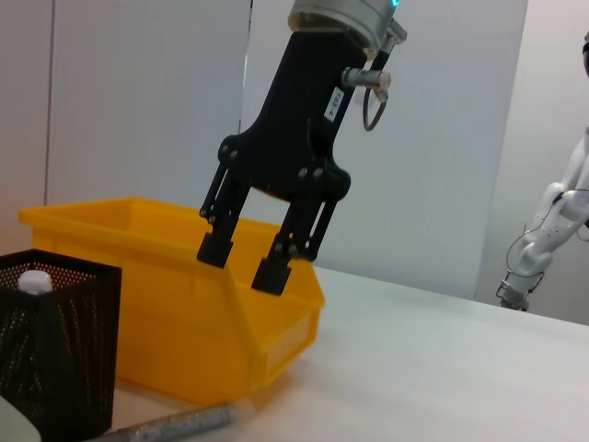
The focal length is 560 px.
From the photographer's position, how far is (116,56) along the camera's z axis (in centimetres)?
61.2

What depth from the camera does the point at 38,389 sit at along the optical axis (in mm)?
306

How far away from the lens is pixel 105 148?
62.2 centimetres

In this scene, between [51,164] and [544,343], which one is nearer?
[51,164]

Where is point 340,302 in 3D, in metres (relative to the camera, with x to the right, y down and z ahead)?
(0.065, 0.101, 0.715)

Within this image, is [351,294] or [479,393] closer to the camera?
[479,393]

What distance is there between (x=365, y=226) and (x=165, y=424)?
1.835 ft

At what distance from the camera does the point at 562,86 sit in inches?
88.30

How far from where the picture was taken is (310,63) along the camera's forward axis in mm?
333

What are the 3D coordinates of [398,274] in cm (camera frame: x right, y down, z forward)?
(16.9, 8.0, 86.7)

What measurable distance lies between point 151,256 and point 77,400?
0.358ft

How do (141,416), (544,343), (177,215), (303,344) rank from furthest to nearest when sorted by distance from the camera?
(544,343) → (177,215) → (303,344) → (141,416)

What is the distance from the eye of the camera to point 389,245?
34.07 inches

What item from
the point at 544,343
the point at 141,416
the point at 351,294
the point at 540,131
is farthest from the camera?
the point at 540,131

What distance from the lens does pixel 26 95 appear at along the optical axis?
0.512 m

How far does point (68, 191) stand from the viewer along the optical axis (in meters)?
0.582

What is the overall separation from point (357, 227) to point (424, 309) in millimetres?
198

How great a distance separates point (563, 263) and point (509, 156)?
1.597 ft

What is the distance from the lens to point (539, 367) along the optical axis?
57.9 cm

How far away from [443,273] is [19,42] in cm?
62.8

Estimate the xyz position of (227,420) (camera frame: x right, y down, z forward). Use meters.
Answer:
(-0.043, 0.138, 0.396)

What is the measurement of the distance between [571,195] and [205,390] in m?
1.683
